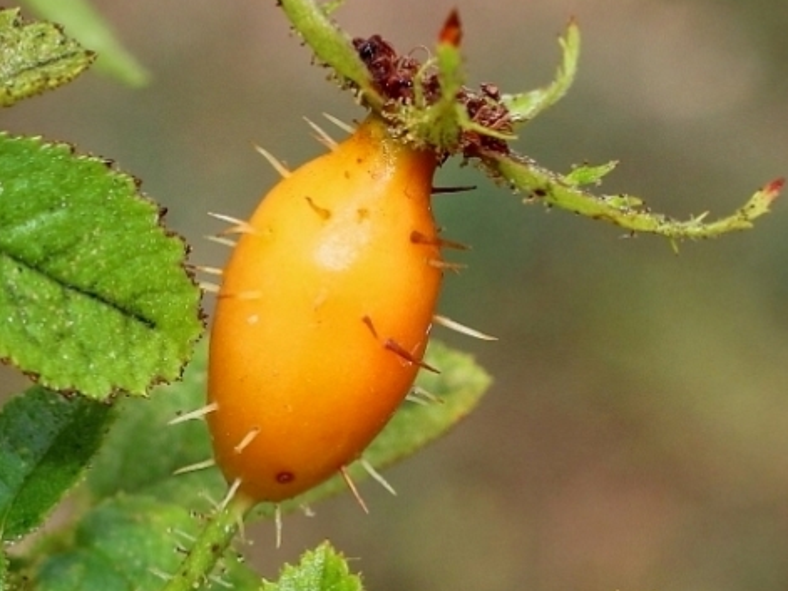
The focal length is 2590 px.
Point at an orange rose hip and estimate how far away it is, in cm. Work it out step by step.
Location: (323, 315)
Opposite edges: (255, 498), (388, 138)
Size in pixels = √((388 − 255)² + (498 − 138)²) = 384 px
Real size ≈ 1.8 cm
Depth = focal length × real size ÷ size in pixels = 2590 × 1.8 ÷ 384 = 12.1 cm
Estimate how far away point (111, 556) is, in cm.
14.0
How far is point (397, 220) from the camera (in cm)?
12.0
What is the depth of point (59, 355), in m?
0.115
